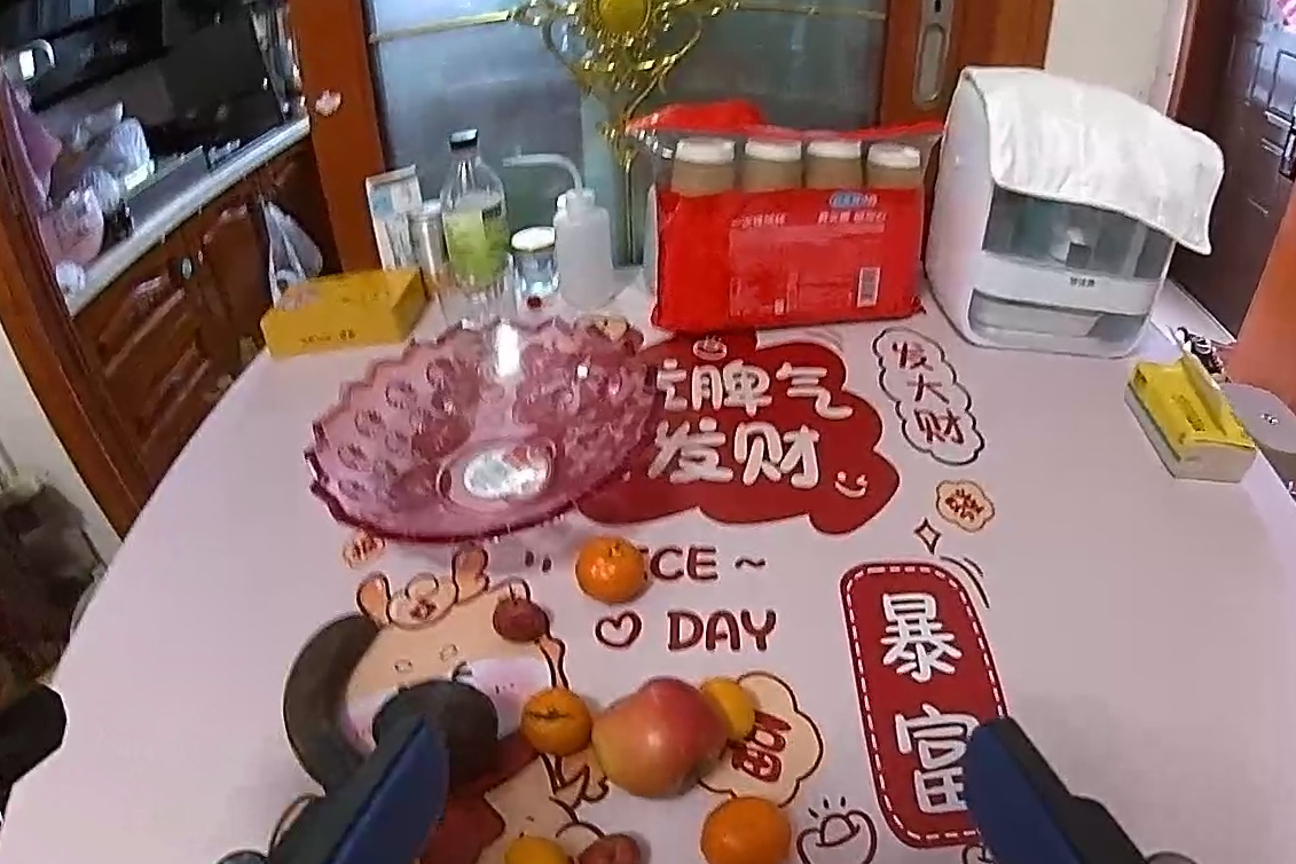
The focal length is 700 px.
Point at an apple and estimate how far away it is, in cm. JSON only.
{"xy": [667, 730], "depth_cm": 34.0}
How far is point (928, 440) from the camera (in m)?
0.590
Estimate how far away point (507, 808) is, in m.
0.361
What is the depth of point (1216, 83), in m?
2.028
